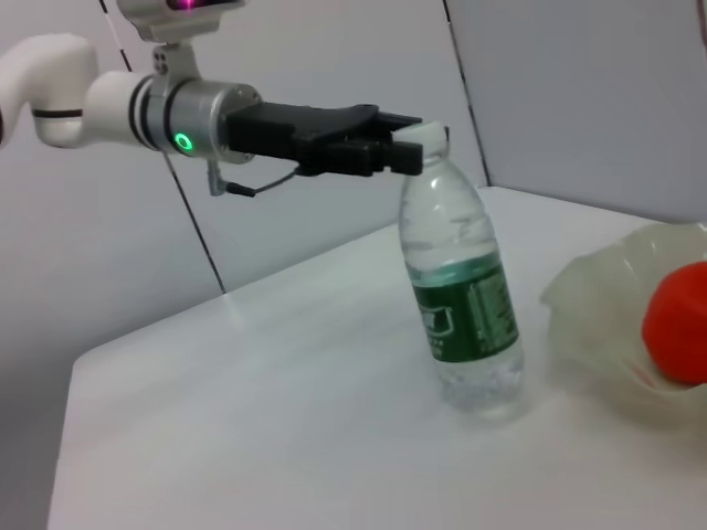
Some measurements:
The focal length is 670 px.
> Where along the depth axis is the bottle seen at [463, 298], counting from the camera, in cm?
About 41.9 cm.
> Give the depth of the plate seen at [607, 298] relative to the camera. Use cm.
About 48.5 cm.
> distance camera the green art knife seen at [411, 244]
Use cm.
Green art knife not visible.
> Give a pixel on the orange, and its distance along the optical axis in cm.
[677, 322], 40.3 cm
